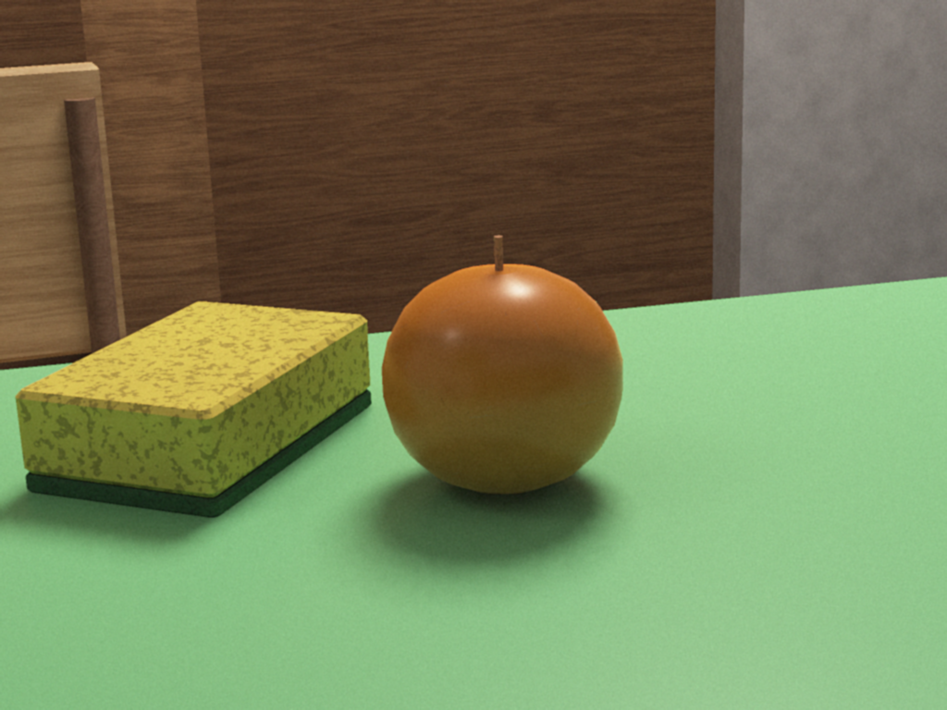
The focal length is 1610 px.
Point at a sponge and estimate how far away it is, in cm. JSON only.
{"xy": [194, 407], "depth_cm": 46.8}
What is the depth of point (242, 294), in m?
2.686
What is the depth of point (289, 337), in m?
0.532
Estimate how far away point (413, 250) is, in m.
2.754
